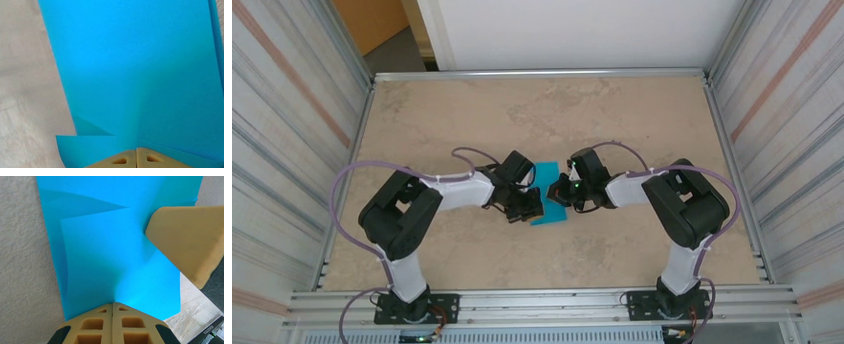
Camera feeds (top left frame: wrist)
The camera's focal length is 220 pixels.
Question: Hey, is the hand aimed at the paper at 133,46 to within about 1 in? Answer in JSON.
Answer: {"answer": false}

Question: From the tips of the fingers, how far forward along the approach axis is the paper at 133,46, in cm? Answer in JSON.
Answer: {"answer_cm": 0.9}

